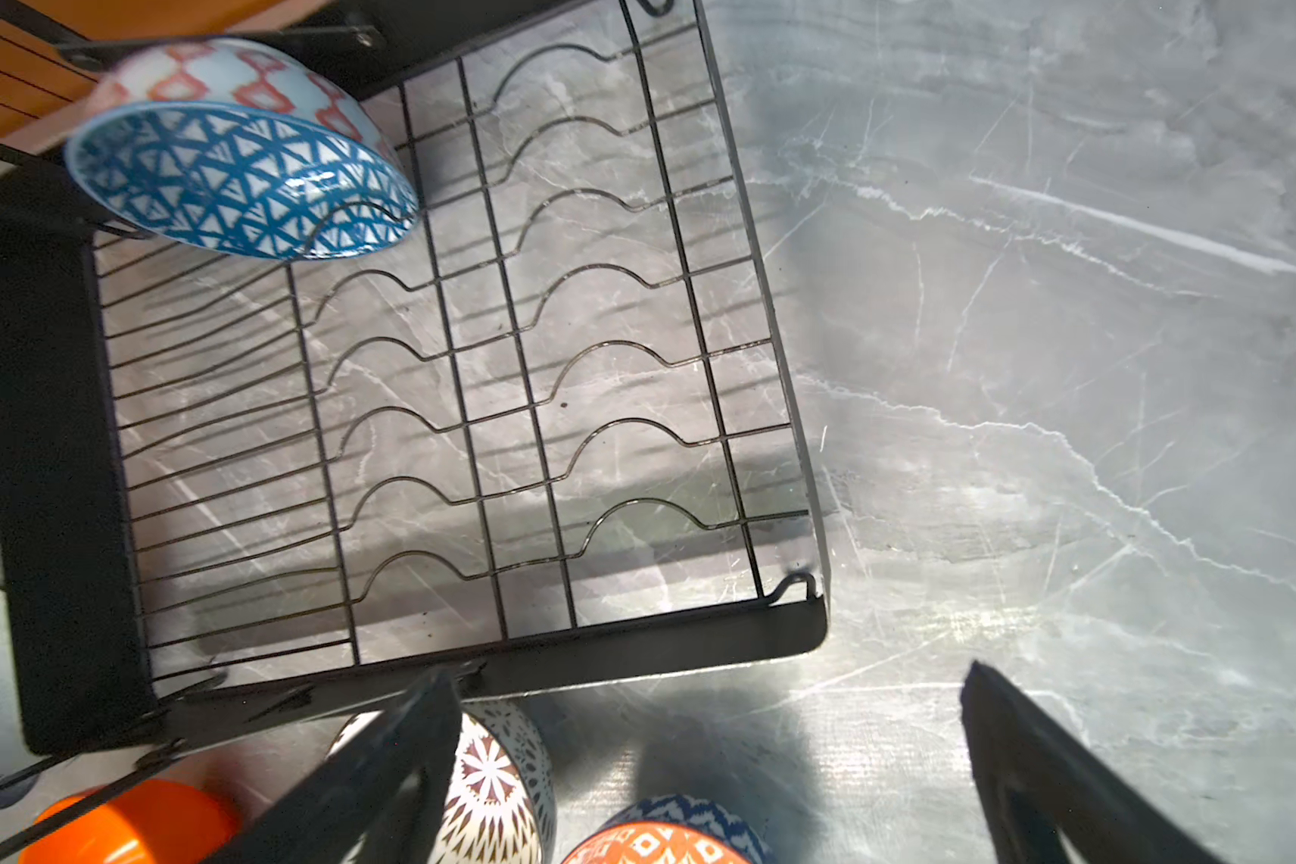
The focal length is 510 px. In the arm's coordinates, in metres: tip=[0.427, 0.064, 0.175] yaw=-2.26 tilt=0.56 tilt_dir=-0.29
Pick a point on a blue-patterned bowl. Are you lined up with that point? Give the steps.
Blue-patterned bowl: pixel (235, 182)
Spot straight below the gripper: (781, 530)
Gap right in the picture: about -0.257 m
Gap up in the picture: about 0.159 m
Picture right, in the arm's axes = (cos(yaw), sin(yaw)) = (cos(-2.26), sin(-2.26)) = (-0.636, -0.772)
Picture up, in the arm's axes = (-sin(yaw), cos(yaw)) = (0.772, -0.636)
Move = gap right * picture right + gap up * picture up = -0.257 * (-0.636, -0.772) + 0.159 * (0.772, -0.636) = (0.286, 0.097) m
Target = tip + move = (0.427, 0.064) + (0.286, 0.097) = (0.713, 0.161) m
Length of the move = sqrt(0.286^2 + 0.097^2) = 0.302 m
Lined up (within 0.02 m)? 0.302 >= 0.02, so no
